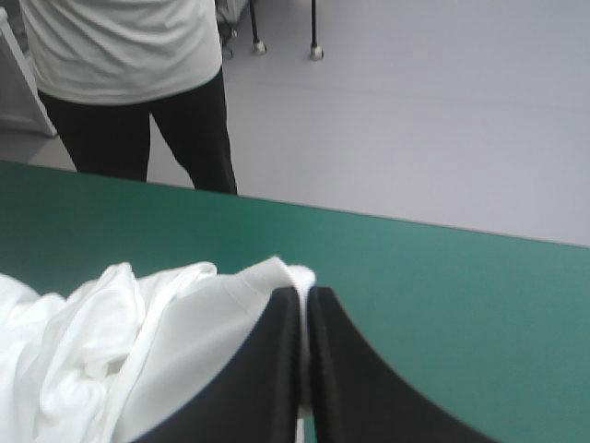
estimated 3D distance, the point at (429, 241) to the point at (513, 101): 1.84 m.
the point at (513, 101) depth from viewpoint: 2.25 m.
camera-to-point at (429, 241) distance: 0.72 m.
closer to camera (the point at (461, 236) vs the point at (274, 92)): The point at (461, 236).
